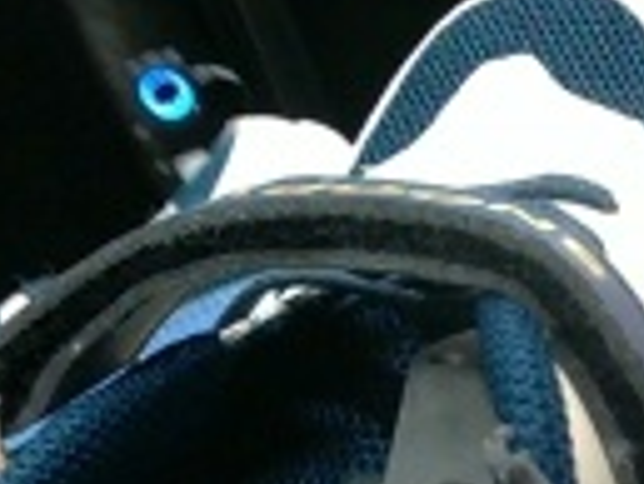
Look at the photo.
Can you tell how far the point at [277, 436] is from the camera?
Roughly 131 mm
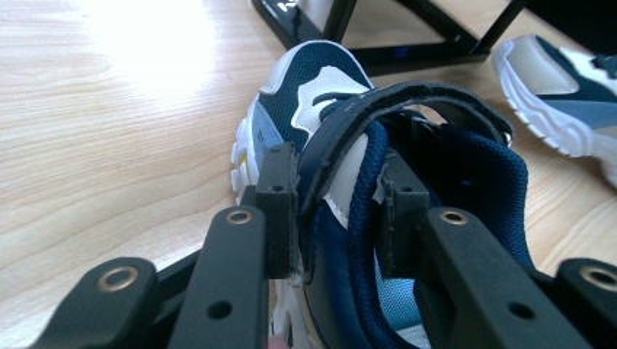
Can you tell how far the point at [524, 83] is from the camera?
Roughly 282 mm
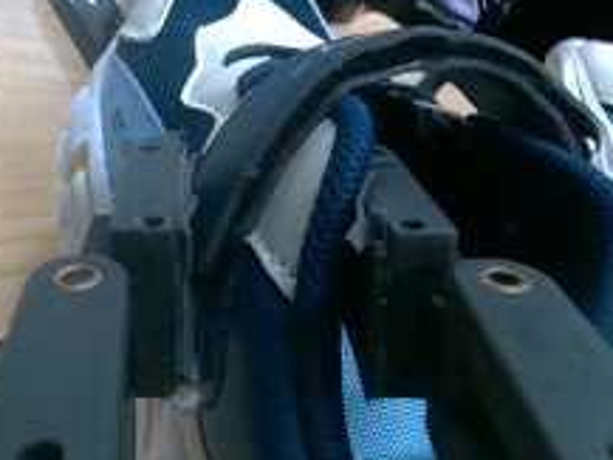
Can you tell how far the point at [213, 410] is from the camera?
Roughly 93 mm
